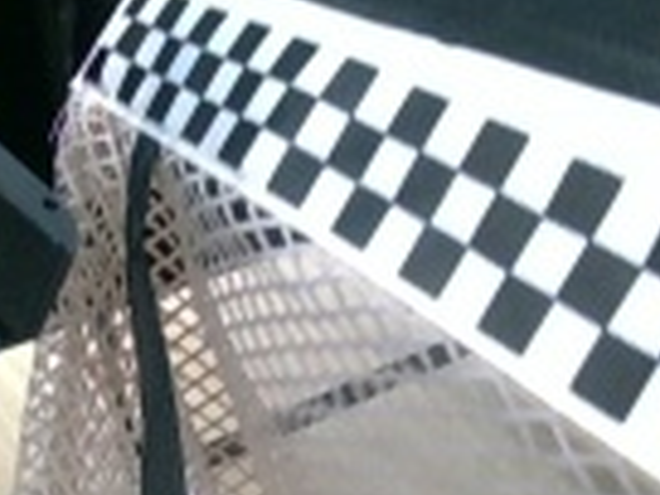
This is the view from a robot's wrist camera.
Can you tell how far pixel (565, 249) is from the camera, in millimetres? 135 mm from the camera.
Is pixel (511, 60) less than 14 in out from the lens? yes
